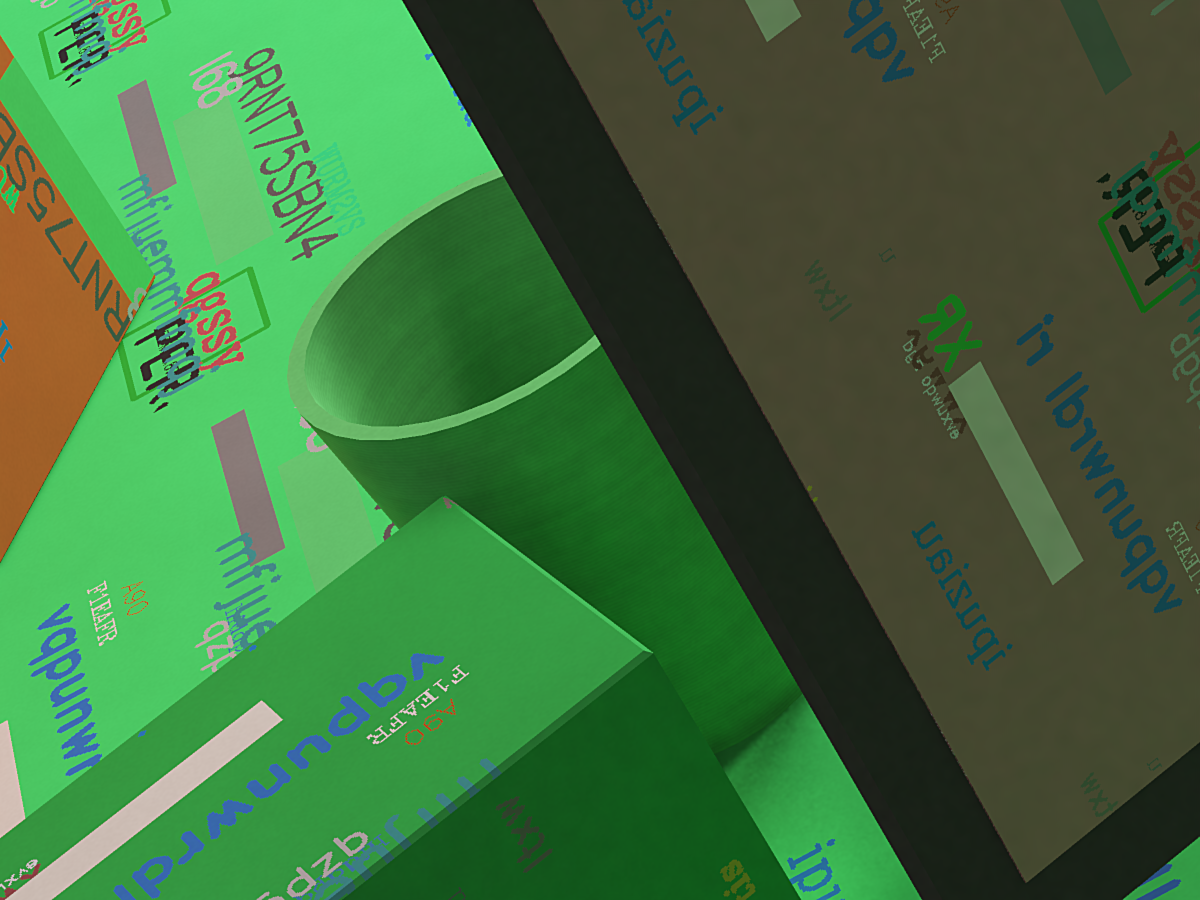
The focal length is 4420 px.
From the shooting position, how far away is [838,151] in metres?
0.438

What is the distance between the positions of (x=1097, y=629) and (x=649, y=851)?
14.6cm

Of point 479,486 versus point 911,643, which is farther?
point 479,486

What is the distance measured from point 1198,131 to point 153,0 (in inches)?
22.53

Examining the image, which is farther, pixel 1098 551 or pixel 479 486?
pixel 479 486

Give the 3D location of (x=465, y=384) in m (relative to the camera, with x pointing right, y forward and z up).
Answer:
(-0.022, 0.711, 0.011)

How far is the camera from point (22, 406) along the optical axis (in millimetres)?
855

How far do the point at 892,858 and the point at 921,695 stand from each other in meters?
0.197

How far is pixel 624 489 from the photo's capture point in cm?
66.2

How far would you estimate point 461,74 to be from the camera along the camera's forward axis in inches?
16.50

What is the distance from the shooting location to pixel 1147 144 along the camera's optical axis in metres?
0.456

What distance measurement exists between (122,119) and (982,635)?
1.722 ft

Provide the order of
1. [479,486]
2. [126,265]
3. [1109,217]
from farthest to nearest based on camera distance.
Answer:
[126,265], [479,486], [1109,217]

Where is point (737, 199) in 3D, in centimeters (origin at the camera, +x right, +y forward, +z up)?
(1.4, 43.5, 2.5)

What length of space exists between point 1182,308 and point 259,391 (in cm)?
40.3

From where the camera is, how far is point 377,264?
700mm

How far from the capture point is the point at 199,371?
864 millimetres

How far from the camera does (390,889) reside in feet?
1.933

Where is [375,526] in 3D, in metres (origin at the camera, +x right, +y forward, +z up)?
(-0.040, 0.793, -0.014)

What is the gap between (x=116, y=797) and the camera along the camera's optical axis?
2.056 ft

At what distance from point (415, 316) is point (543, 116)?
284 mm

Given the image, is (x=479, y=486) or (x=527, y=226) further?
(x=527, y=226)

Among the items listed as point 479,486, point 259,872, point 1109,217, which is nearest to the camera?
point 1109,217
